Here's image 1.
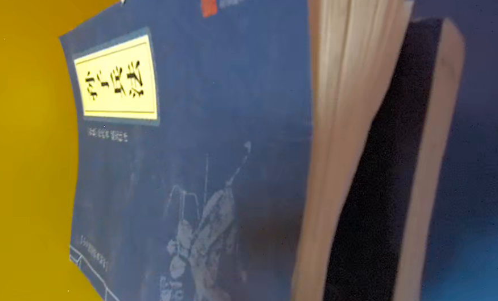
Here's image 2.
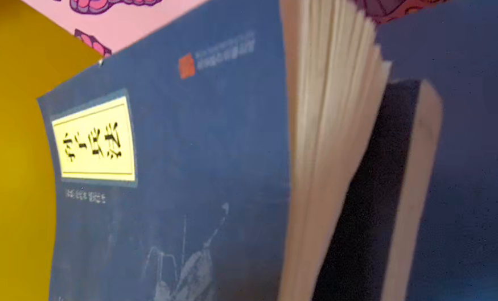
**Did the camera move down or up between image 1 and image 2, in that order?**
Up.

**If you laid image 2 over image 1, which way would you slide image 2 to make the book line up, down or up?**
Up.

